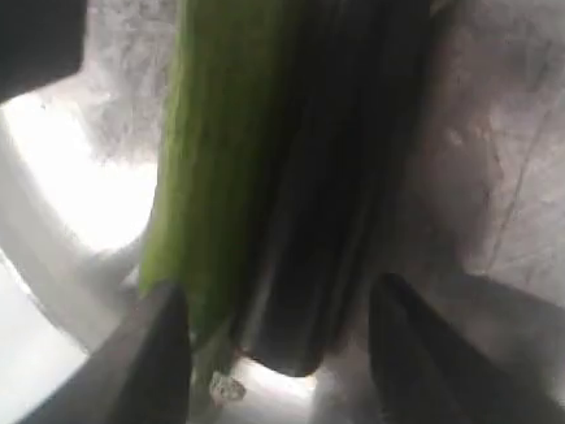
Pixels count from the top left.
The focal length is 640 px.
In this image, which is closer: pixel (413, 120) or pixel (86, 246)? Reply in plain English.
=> Pixel (413, 120) is nearer.
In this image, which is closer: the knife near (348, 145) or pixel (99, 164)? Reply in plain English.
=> The knife near (348, 145) is nearer.
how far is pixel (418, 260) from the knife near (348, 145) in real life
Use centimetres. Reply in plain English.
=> They're about 3 cm apart.
